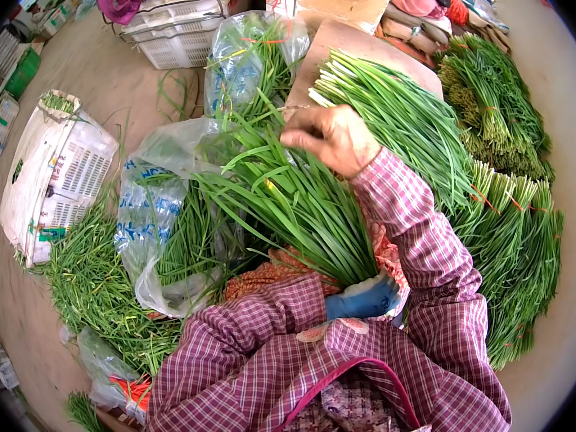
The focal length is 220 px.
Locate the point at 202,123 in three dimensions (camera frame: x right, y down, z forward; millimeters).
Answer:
(-194, -209, 442)

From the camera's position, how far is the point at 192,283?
2.102ft

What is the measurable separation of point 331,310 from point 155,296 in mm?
502

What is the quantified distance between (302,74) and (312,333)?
0.496m

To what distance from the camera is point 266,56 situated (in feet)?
1.542

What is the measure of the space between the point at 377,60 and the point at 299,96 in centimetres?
28.1

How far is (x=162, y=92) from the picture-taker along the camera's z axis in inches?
30.43

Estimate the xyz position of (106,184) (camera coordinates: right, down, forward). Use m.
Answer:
(-0.795, -0.134, 0.716)

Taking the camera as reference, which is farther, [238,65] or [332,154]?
[238,65]

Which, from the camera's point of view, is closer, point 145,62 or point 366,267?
point 366,267

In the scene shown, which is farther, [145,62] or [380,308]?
[145,62]

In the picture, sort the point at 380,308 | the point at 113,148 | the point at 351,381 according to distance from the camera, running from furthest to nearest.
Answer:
the point at 113,148 → the point at 380,308 → the point at 351,381

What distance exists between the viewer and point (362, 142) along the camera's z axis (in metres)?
0.214

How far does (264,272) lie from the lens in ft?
1.511

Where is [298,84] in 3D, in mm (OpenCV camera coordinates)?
(25, -280, 413)

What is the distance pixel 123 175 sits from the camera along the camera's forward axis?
1.869 feet

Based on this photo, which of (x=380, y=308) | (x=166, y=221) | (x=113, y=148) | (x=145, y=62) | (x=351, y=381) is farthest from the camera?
(x=145, y=62)

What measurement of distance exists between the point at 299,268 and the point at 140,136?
85.4 cm

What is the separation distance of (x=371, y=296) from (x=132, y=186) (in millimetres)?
705

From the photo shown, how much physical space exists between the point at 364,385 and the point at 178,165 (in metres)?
0.551

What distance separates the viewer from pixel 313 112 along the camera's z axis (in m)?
0.225

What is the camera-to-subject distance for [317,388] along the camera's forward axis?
16.0 centimetres

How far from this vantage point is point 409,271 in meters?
0.283
